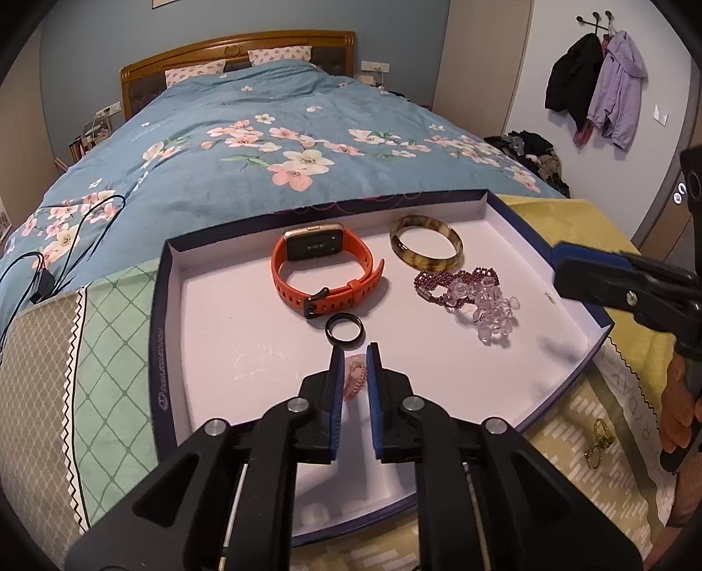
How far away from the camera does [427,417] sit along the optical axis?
2.81 inches

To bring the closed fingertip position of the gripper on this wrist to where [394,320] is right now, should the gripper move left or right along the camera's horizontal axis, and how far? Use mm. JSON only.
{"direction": "right", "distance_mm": 25}

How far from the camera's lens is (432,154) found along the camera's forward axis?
0.612 metres

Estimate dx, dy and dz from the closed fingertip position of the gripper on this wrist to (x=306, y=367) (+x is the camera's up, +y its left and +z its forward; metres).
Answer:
(-0.011, 0.025, 0.010)

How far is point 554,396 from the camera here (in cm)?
10.6

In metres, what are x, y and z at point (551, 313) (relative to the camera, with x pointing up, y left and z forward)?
(-0.026, -0.167, 0.183)

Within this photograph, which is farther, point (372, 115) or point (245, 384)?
point (372, 115)

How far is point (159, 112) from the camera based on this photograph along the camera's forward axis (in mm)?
894

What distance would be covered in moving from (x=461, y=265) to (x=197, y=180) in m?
0.393

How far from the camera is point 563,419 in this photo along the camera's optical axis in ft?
0.402

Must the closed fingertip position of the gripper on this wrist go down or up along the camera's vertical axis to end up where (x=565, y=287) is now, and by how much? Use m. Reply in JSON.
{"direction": "up", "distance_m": 0.033}

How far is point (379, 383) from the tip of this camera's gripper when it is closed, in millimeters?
39

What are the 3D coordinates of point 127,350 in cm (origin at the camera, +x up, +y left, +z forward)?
(-4.4, 14.9, 12.7)

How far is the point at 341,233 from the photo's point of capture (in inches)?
7.29

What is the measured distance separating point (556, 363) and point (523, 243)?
0.123 metres

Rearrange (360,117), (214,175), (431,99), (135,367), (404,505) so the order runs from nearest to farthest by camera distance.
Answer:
(404,505)
(135,367)
(214,175)
(360,117)
(431,99)

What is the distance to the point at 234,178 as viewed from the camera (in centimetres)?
36.1

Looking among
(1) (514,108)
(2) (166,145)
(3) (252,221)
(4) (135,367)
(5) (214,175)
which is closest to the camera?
(4) (135,367)

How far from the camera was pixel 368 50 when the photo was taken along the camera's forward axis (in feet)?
5.236

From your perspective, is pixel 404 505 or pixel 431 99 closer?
pixel 404 505

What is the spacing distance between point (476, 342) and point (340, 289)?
94 millimetres

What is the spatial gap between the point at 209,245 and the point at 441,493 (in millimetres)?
192

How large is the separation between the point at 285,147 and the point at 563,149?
5.493 ft

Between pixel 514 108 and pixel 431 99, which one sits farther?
pixel 431 99

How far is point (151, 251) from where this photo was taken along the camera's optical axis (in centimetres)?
27.4

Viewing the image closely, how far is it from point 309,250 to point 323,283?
26 millimetres

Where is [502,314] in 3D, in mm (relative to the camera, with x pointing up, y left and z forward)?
(-22, -104, 169)
